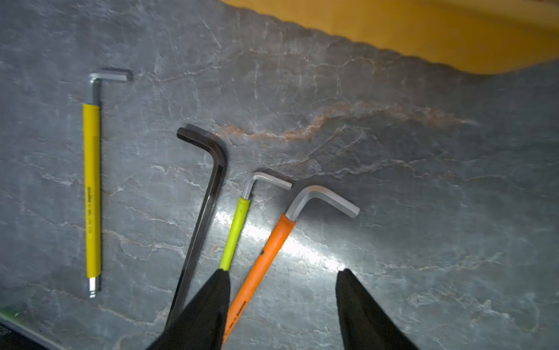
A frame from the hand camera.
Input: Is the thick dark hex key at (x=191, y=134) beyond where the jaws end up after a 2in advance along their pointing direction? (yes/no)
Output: Yes
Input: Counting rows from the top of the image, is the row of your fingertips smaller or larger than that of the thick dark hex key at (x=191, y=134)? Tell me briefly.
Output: The row number is larger for the fingertips.
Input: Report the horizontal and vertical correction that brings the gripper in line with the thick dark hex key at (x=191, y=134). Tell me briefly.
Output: Correction is 2.6in to the left and 1.8in up.
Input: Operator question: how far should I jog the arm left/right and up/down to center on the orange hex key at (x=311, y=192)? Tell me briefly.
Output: Translate 0.8in to the right and 0.7in up.
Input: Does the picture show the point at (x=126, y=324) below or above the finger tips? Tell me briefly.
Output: In the picture, the point at (x=126, y=324) is below the finger tips.
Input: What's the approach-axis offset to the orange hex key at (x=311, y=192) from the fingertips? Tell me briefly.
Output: About 2.0in along the axis.
